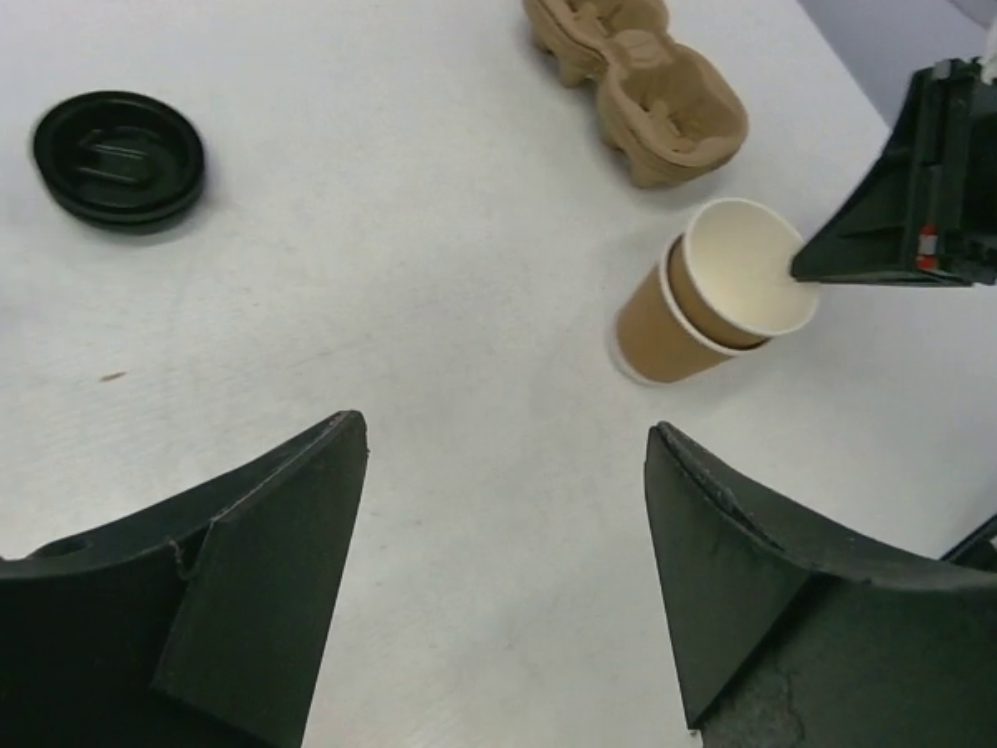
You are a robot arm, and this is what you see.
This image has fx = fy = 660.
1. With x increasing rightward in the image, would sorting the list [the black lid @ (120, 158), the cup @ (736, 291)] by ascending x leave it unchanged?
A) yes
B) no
A
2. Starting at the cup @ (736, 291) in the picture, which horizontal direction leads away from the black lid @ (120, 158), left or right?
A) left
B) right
B
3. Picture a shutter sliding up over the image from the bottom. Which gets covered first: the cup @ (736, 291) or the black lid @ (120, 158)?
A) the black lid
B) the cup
B
